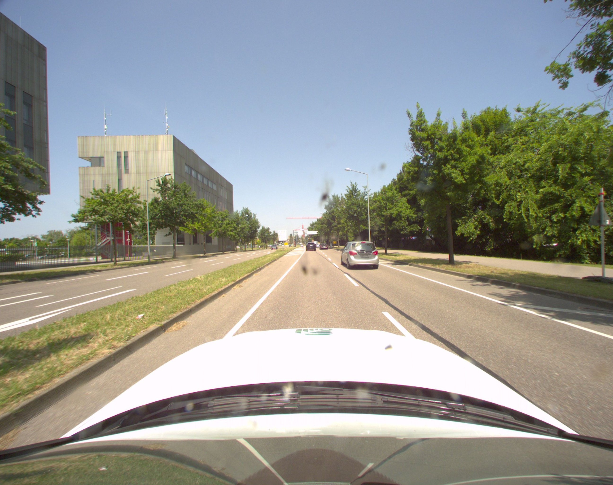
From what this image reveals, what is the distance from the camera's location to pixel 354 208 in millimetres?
29047

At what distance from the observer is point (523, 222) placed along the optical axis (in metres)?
15.8

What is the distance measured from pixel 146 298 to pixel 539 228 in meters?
20.3

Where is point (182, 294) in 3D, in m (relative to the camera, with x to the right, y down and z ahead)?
(-3.38, 1.39, 6.06)

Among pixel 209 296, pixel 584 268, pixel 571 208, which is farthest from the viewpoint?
pixel 571 208

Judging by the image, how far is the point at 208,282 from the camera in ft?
25.3

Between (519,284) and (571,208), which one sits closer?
(519,284)

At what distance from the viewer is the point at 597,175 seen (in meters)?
12.8

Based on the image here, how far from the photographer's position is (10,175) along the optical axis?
12.3 metres

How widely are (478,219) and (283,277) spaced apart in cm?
1702

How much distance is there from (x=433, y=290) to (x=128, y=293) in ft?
32.6

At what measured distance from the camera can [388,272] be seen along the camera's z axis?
11.1 meters

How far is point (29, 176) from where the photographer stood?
49.1 feet

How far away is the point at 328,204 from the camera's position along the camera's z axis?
51.8 m

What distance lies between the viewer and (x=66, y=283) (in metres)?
11.7

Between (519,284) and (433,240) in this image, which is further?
(433,240)

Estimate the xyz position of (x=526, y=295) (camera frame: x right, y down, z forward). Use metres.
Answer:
(5.77, 1.44, 6.14)

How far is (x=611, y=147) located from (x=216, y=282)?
10.9 meters

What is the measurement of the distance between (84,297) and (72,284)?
549 centimetres

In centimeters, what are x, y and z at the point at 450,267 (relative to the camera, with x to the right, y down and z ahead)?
(666, 124, 1090)

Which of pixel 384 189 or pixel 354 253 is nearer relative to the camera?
pixel 354 253

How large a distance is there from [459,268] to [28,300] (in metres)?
16.3

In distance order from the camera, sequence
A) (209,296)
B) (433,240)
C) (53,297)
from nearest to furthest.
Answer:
1. (209,296)
2. (53,297)
3. (433,240)
